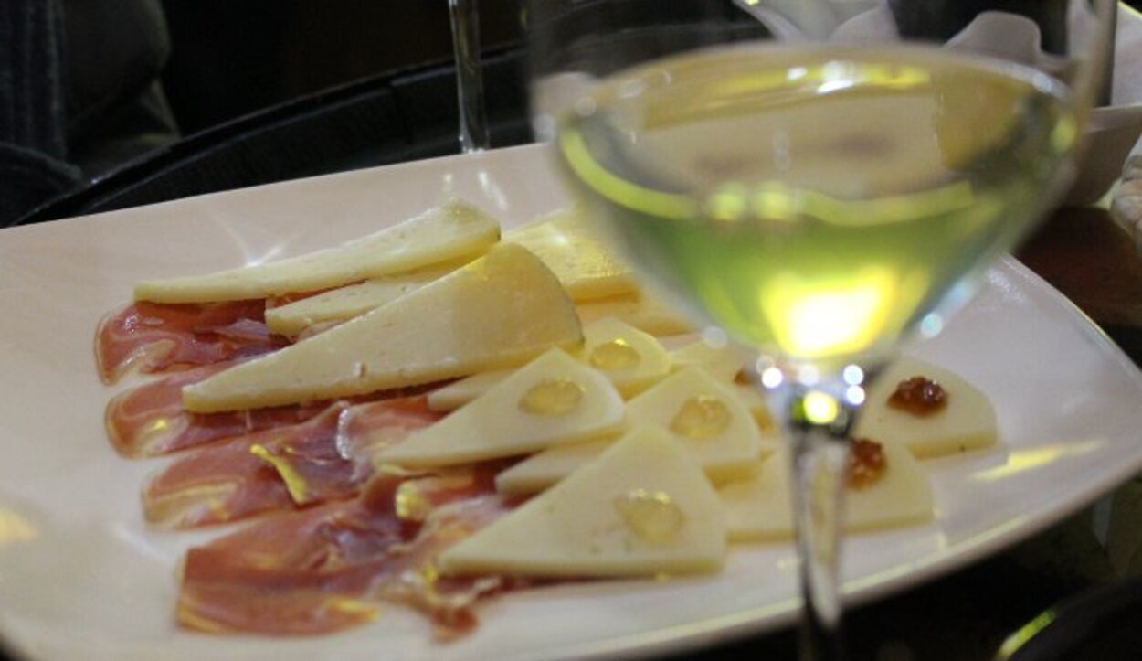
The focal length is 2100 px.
[INFO] the cured ham slice at (345,561)–the pale yellow wine at (818,185) distance: 15.2 centimetres
[INFO] the cured ham slice at (345,561) range from camera: 41.8 centimetres
[INFO] true length of the pale yellow wine at (818,185): 7.2 centimetres
